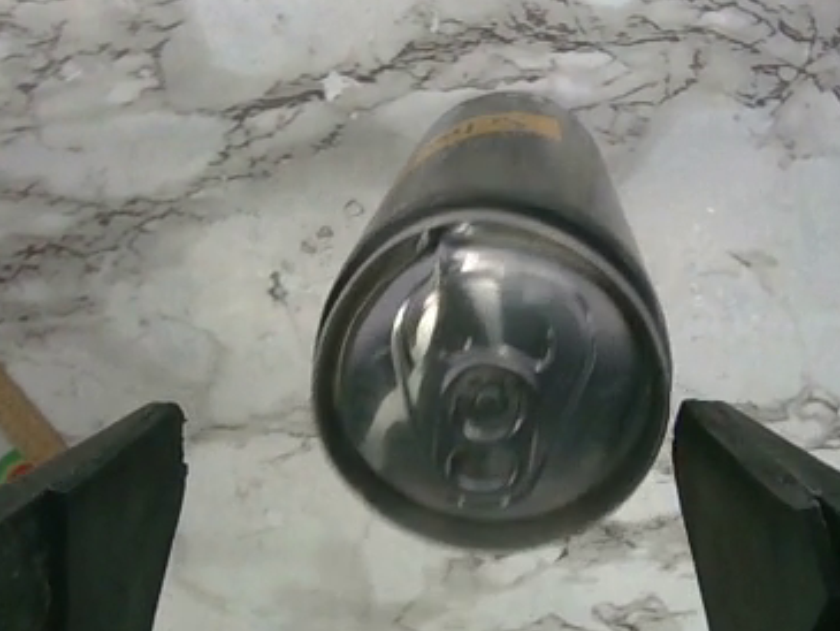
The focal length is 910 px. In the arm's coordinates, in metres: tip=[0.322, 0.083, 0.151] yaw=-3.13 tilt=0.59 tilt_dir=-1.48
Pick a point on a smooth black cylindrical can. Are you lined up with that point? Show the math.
Smooth black cylindrical can: pixel (495, 355)
Where the gripper would land: (430, 414)
Gap right in the image: about 0.011 m
Gap up in the image: about 0.016 m
Image right, in the arm's axes = (cos(yaw), sin(yaw)) = (cos(-3.13), sin(-3.13)) = (-1.000, -0.012)
Image up, in the arm's axes = (-sin(yaw), cos(yaw)) = (0.012, -1.000)
Move = gap right * image right + gap up * image up = 0.011 * (-1.000, -0.012) + 0.016 * (0.012, -1.000) = (-0.011, -0.016) m
Target = tip + move = (0.322, 0.083) + (-0.011, -0.016) = (0.311, 0.067) m
Length of the move = sqrt((-0.011)^2 + (-0.016)^2) = 0.019 m
Lined up (within 0.02 m)? 0.019 < 0.02, so yes
